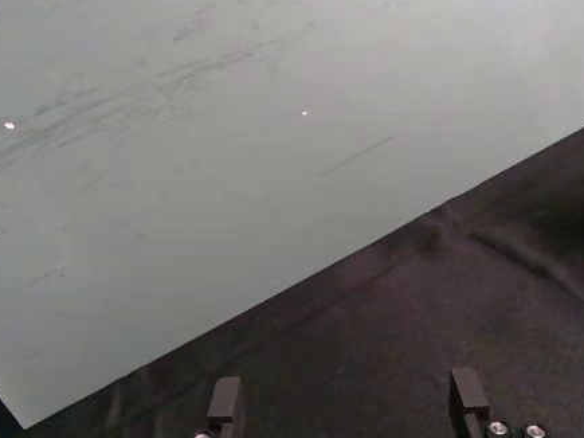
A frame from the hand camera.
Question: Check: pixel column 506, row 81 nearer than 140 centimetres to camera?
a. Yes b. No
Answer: a

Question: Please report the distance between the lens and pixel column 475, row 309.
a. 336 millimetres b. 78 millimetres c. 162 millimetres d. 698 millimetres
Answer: a

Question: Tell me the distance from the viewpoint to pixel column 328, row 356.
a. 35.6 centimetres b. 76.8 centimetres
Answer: a

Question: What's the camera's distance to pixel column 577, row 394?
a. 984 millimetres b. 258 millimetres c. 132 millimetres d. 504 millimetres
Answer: b

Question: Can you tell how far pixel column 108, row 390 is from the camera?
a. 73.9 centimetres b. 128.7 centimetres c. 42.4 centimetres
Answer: c

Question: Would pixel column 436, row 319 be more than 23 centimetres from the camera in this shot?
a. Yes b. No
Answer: a

